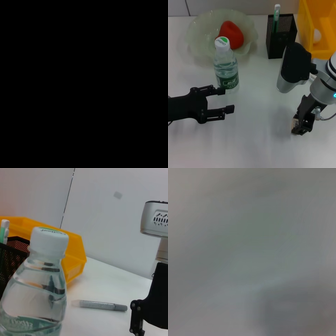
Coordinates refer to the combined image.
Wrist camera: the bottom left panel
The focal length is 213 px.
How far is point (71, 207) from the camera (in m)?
0.864
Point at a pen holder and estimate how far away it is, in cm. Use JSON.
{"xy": [4, 261], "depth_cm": 35.6}
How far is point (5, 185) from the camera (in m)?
0.530
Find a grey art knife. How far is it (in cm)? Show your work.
Location: (100, 305)
Edges: (71, 302), (127, 308)
Apparent size = √((127 - 71)² + (308 - 302)²) = 56 px
Real size ≈ 12.6 cm
Depth = focal length × real size / apparent size = 213 × 12.6 / 56 = 47.9 cm
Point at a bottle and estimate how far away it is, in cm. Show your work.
Location: (39, 287)
Edges: (9, 280), (66, 291)
Apparent size = √((66 - 9)² + (291 - 280)²) = 58 px
Real size ≈ 4.9 cm
Depth = focal length × real size / apparent size = 213 × 4.9 / 58 = 18.0 cm
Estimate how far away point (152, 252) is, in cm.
77.9
